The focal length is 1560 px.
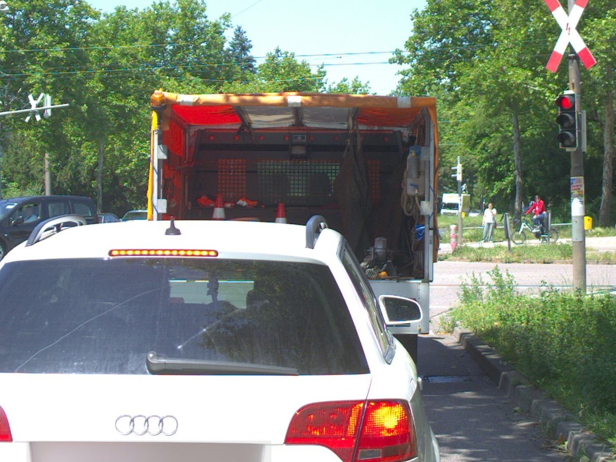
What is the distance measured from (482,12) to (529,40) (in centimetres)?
460

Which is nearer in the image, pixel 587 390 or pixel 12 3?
pixel 587 390

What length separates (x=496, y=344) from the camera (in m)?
15.8

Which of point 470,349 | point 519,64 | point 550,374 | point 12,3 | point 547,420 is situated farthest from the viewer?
point 12,3

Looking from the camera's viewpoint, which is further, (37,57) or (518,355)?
(37,57)

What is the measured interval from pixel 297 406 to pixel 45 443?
71 centimetres

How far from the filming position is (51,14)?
248ft

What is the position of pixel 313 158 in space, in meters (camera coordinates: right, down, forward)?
(0.05, -0.68, 14.81)

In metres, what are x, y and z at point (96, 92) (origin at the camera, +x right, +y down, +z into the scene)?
(-10.87, -7.08, 79.58)

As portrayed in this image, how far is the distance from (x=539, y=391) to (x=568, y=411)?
47 centimetres

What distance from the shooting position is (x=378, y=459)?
14.3 feet

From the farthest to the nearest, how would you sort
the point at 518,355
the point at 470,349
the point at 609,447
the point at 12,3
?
the point at 12,3 > the point at 470,349 > the point at 518,355 > the point at 609,447

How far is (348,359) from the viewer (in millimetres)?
4454

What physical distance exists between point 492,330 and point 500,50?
1802 inches

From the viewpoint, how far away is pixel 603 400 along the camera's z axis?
1002cm

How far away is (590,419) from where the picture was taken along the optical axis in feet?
33.2

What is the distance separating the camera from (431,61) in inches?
2740

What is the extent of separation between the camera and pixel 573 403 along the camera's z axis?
11.0 m

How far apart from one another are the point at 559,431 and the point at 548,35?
54421mm

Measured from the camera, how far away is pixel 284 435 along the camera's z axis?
14.1 ft

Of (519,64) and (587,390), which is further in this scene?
(519,64)

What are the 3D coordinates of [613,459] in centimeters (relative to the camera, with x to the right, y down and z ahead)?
(171, 127, 879)

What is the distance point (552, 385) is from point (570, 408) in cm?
96
